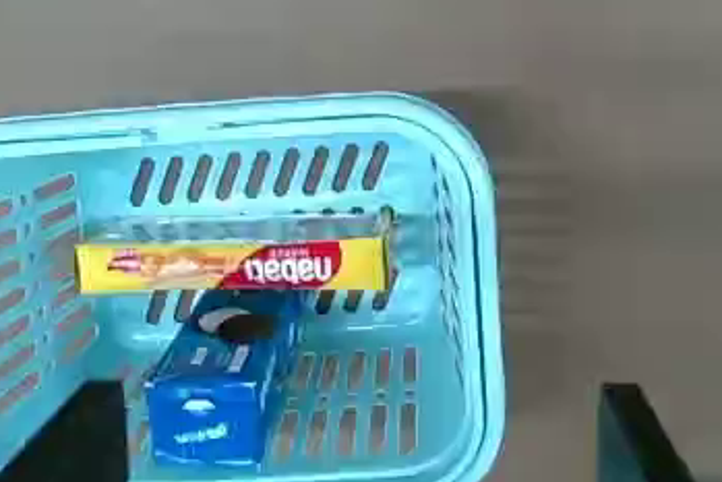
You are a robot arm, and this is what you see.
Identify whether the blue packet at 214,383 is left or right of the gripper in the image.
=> Left!
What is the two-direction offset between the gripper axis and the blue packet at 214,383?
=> It's 10.3 cm left and 12.1 cm down in the gripper's frame.
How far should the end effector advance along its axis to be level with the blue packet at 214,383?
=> The blue packet at 214,383: 26.8 cm.
